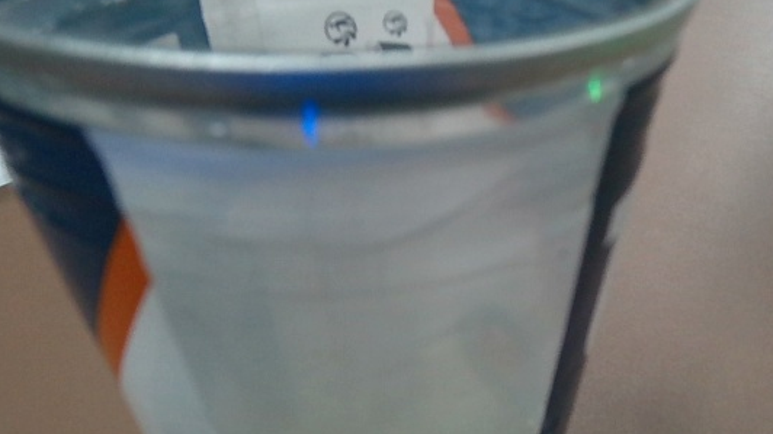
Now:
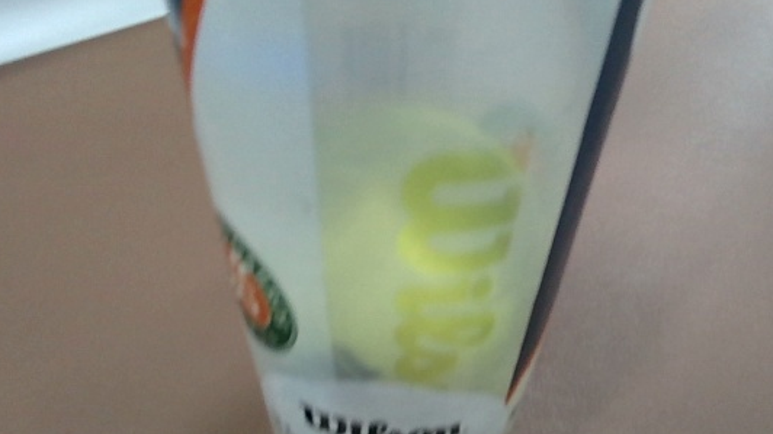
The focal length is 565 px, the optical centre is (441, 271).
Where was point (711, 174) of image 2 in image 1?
[705, 259]
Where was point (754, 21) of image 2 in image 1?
[739, 85]
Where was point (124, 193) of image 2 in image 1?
hidden
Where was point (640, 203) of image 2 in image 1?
[633, 298]
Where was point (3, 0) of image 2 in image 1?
hidden
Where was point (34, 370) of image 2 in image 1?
out of view
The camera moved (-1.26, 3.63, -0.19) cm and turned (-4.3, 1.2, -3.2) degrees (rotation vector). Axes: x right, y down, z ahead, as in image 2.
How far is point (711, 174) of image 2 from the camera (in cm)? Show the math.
In image 1: (705, 259)
Lens distortion: small
Without the rotation = (705, 259) rotated by (4.3, -1.2, 3.2) degrees = (693, 231)
Shift in y = 231 - 174 = 57 px
Pixels from centre = 231 - 271 = -40 px
Depth = (focal length * move down - pixels from centre * move ahead) / shift = (565 * 3.63 - (-40) * (-0.19)) / 57 = (2050.95 - 7.6) / 57 = 2043.35 / 57 = 35.8 cm
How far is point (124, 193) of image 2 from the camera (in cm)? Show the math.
In image 1: hidden, so can't triangulate
Depth by eye ~ 29.9 cm
